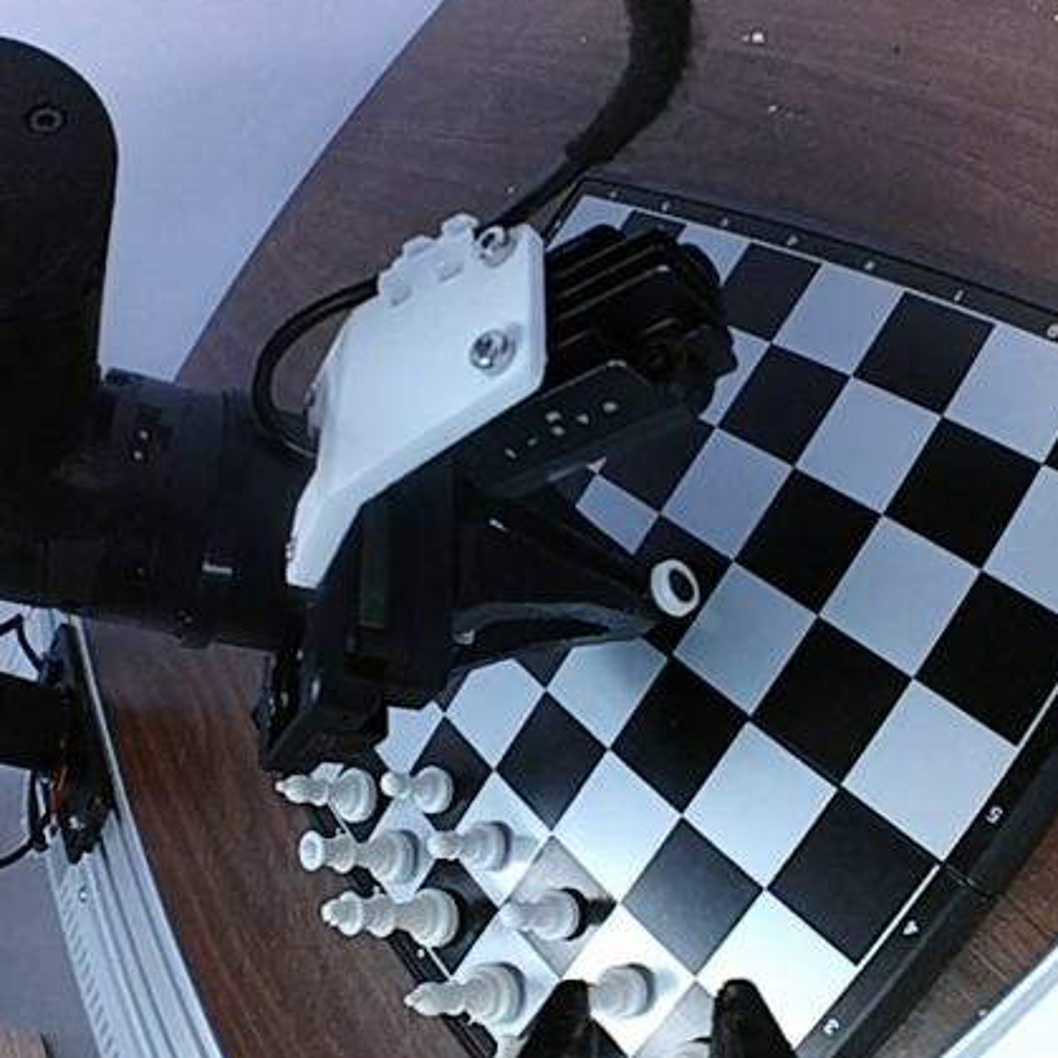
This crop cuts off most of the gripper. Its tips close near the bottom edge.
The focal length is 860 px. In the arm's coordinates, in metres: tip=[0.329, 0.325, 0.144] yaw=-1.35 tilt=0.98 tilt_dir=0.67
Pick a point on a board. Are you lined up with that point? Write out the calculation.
Board: at (948, 498)
Where the gripper would land if lowered vertically: (916, 962)
Error right in the picture ≈ 0.022 m
Error up in the picture ≈ 0.112 m
Picture right, in the arm's axes = (cos(yaw), sin(yaw)) = (cos(-1.35), sin(-1.35)) = (0.219, -0.976)
Picture up, in the arm's axes = (-sin(yaw), cos(yaw)) = (0.976, 0.219)
Move = error right × picture right + error up × picture up = 0.022 × (0.219, -0.976) + 0.112 × (0.976, 0.219) = (0.114, 0.003) m
Goal = tip + move = (0.329, 0.325) + (0.114, 0.003) = (0.443, 0.328) m
Distance to move = √(0.114² + 0.003²) = 0.114 m
Lined up (within 0.02 m)? 0.114 ≥ 0.02, so no
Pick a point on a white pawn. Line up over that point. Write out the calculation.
White pawn: at (488, 996)
Where the gripper would land if lowered vertically: (916, 962)
Error right in the picture ≈ -0.124 m
Error up in the picture ≈ -0.009 m
Picture right, in the arm's axes = (cos(yaw), sin(yaw)) = (cos(-1.35), sin(-1.35)) = (0.219, -0.976)
Picture up, in the arm's axes = (-sin(yaw), cos(yaw)) = (0.976, 0.219)
Move = error right × picture right + error up × picture up = -0.124 × (0.219, -0.976) + (-0.009) × (0.976, 0.219) = (-0.036, 0.119) m
Goal = tip + move = (0.329, 0.325) + (-0.036, 0.119) = (0.293, 0.444) m
Distance to move = √((-0.036)² + 0.119²) = 0.124 m
Lined up before the move (within 0.02 m)? 0.124 ≥ 0.02, so no
